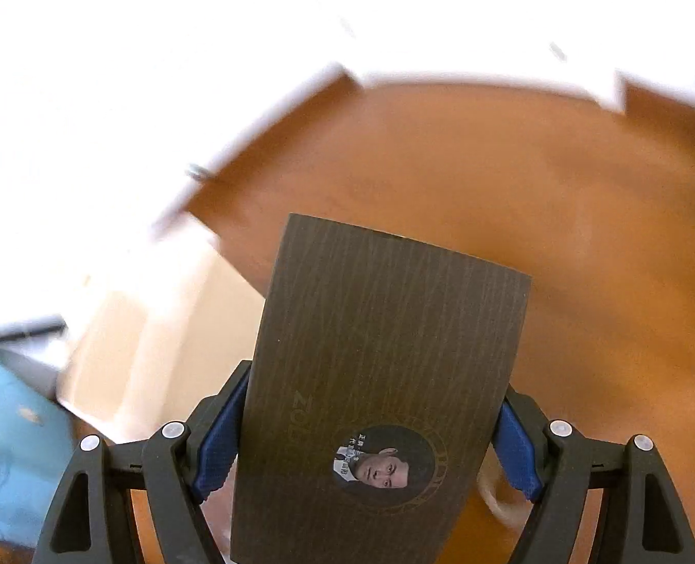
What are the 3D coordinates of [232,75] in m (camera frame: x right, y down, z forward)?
(-0.435, -0.746, 0.930)

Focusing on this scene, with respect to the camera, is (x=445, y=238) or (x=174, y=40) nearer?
(x=445, y=238)

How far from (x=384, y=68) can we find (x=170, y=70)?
2.586ft

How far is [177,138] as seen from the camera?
0.90 m

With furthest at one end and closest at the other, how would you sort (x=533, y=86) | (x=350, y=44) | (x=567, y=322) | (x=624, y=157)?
(x=350, y=44)
(x=533, y=86)
(x=624, y=157)
(x=567, y=322)

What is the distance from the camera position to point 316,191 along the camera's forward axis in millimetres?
735

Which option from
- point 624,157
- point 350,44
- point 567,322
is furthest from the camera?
point 350,44

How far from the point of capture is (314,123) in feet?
3.27

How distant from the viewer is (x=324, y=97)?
1.13 meters

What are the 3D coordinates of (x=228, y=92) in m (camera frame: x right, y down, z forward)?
(-0.446, -0.680, 0.949)

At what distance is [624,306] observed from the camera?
309mm

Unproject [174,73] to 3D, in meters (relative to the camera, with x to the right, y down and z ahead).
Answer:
(-0.600, -0.694, 0.786)

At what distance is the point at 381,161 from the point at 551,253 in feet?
1.45

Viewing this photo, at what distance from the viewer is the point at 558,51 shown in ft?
1.77

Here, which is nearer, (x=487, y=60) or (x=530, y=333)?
(x=530, y=333)

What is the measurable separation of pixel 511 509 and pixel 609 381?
194 mm

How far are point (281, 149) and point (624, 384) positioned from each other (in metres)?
1.06

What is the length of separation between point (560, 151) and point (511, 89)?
33.5 centimetres

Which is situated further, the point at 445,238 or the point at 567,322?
the point at 445,238

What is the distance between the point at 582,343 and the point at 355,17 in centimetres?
122.4

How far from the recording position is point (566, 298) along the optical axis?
35.7cm

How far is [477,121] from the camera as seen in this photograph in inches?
25.57

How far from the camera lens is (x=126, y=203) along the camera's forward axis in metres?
0.85
